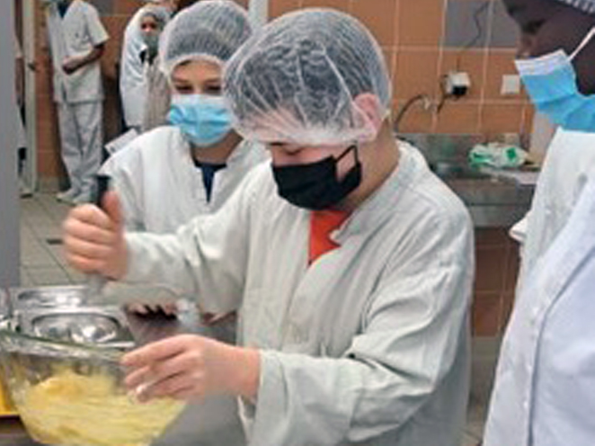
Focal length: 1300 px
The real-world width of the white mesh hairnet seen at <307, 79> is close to 0.22 metres.
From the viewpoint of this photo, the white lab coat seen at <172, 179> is 2.45 metres away.
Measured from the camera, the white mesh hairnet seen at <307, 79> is 1.79 metres away.
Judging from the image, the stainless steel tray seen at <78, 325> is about 0.19 metres long.
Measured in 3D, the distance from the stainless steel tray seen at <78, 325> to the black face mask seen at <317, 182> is 0.56 metres.
